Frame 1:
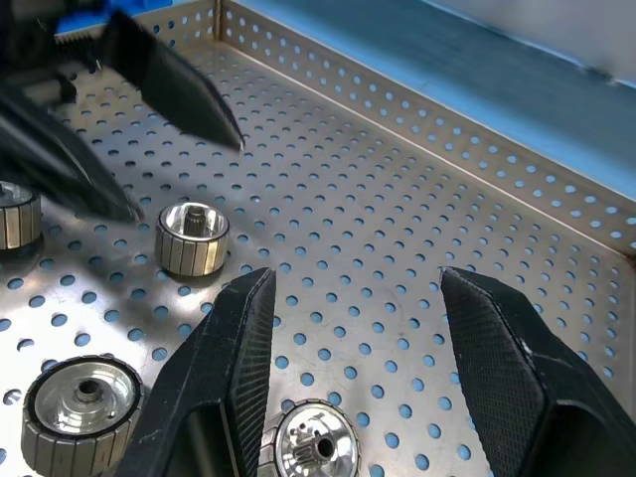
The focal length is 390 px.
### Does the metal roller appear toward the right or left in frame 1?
left

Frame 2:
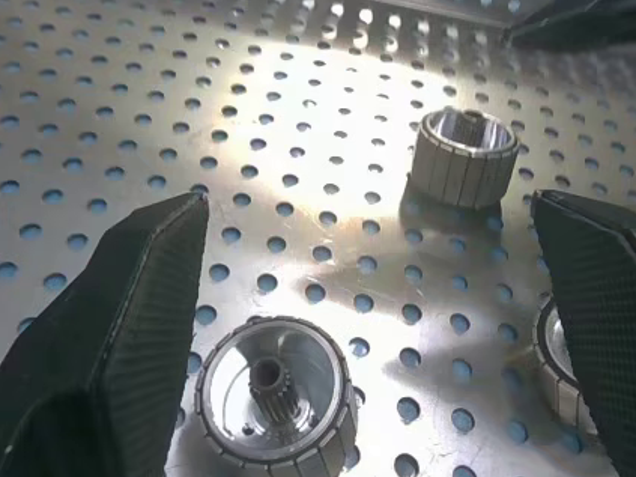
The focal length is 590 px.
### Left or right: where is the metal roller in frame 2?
right

